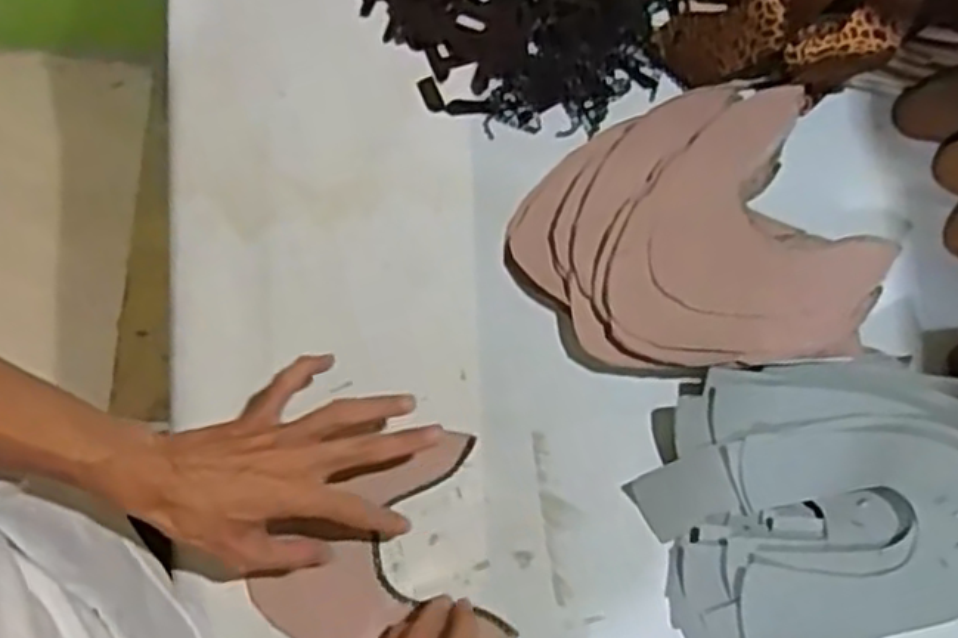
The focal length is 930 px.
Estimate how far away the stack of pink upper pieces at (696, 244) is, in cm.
67.0
